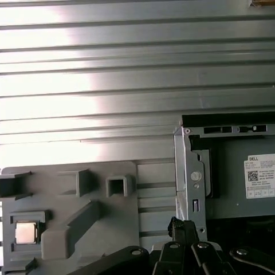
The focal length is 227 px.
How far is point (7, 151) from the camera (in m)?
0.374
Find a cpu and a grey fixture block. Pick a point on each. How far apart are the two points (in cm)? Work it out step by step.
Cpu: at (25, 232), depth ≈ 35.0 cm
Grey fixture block: at (62, 189), depth ≈ 36.8 cm
Offset in the image plane ≈ 8.1 cm
Depth offset = 36.8 - 35.0 = 1.8 cm
Distance = sqrt(offset in the image plane^2 + depth offset^2) = sqrt(8.1^2 + 1.8^2) = 8.3 cm
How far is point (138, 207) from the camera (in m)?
0.375
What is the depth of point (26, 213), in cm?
35.4
